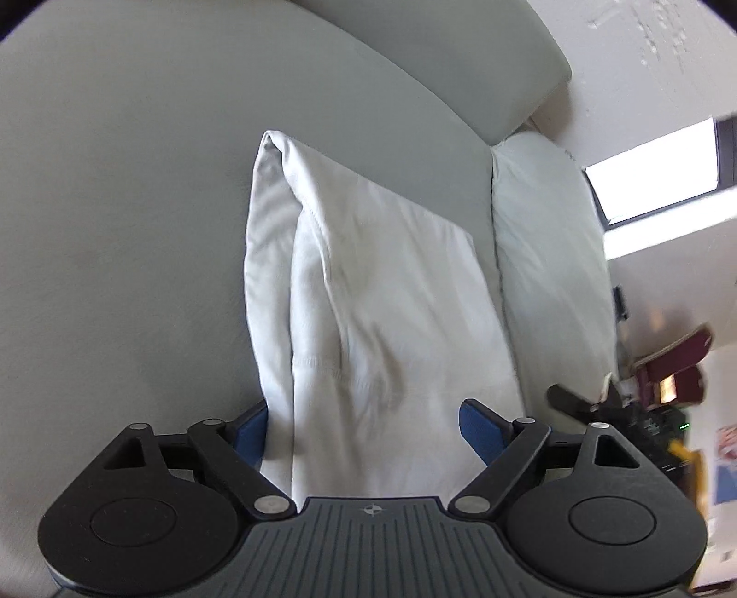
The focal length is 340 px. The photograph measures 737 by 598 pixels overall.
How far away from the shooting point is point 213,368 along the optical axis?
0.114 metres

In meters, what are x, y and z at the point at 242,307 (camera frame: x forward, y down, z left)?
(0.130, -0.006, 0.053)

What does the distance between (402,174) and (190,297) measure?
229 millimetres

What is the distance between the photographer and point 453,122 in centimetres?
42.0

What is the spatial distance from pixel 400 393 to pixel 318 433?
5.7cm

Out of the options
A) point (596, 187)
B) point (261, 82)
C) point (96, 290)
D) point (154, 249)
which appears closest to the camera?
point (96, 290)

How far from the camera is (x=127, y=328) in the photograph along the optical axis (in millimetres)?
93

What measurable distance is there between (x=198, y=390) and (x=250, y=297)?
1.75 inches

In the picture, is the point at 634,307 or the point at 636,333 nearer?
the point at 634,307

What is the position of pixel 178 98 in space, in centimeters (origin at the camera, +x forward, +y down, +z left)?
(13.7, -12.6, 11.0)

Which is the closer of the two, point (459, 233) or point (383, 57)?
point (459, 233)

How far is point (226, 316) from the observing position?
124 mm

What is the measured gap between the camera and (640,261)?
38.60 inches

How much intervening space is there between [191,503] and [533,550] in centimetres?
6.4

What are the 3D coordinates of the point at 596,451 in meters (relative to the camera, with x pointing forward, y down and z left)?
(0.073, 0.035, -0.060)

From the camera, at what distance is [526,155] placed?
49.4 centimetres

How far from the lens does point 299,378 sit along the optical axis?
0.432 feet

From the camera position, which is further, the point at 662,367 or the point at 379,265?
the point at 662,367

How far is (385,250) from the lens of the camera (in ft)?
0.671

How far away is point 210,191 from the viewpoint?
13.3 cm

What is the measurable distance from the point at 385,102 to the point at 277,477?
0.351m

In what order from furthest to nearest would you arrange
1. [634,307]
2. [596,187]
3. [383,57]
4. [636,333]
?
[636,333]
[634,307]
[596,187]
[383,57]

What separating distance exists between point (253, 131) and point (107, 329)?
138 mm
